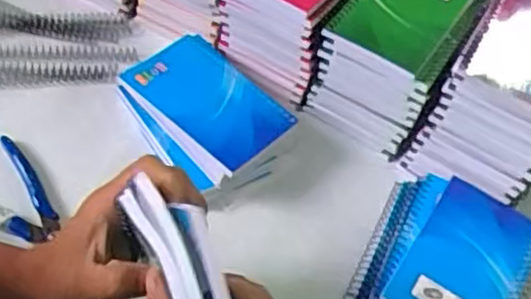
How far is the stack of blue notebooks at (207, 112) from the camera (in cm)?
56.1
